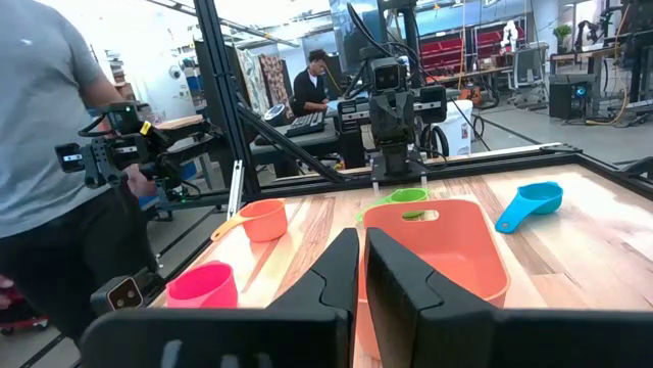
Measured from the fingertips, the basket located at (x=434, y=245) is 35.5cm away.
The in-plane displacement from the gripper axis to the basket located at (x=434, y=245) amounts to 12.4cm to the right and 17.1cm down.
